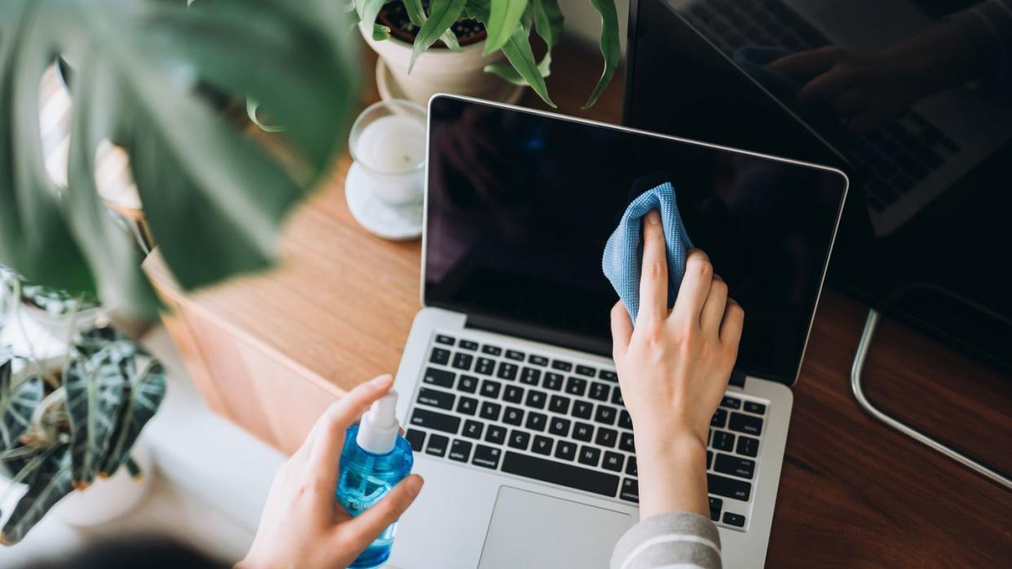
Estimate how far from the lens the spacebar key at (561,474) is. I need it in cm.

98.6

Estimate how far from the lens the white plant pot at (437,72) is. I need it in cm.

104.2

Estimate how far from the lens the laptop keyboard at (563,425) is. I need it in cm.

100.1

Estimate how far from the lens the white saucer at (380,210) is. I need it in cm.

109.7

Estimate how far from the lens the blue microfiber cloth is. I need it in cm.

90.5

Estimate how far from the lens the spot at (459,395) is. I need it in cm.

101.3

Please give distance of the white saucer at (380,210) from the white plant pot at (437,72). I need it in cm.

13.6

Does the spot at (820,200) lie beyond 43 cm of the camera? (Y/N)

Y

